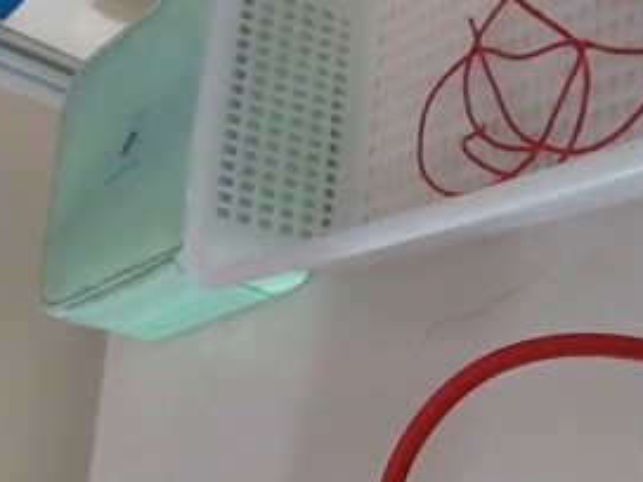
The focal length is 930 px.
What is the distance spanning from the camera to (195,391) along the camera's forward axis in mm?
706

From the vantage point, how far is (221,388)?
681 millimetres

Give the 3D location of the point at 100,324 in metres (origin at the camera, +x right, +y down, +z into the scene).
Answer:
(-0.173, 0.067, 0.737)

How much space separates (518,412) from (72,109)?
0.490 metres

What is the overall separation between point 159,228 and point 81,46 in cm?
36.4

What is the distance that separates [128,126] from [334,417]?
277mm

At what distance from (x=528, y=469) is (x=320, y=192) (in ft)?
0.768

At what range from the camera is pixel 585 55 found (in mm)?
468

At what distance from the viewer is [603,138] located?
46.4cm

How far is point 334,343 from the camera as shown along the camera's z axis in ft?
1.946

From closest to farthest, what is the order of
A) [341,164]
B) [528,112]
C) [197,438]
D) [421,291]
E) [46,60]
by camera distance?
1. [528,112]
2. [421,291]
3. [341,164]
4. [197,438]
5. [46,60]

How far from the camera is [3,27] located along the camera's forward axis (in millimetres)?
893

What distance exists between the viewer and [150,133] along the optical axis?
0.676 metres

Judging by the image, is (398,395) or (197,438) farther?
(197,438)

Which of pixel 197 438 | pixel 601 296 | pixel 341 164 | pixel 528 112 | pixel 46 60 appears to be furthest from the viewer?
pixel 46 60

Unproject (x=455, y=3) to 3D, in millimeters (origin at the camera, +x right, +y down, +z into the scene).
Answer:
(83, -144, 585)

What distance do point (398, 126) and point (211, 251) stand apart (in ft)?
0.473

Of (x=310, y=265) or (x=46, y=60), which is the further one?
(x=46, y=60)

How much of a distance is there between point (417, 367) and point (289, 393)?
11.9 centimetres

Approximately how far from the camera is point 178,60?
0.668m

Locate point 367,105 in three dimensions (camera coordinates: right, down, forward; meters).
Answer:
(0.031, -0.088, 0.625)

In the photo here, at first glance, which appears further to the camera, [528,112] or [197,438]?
[197,438]

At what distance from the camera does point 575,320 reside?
0.455 metres
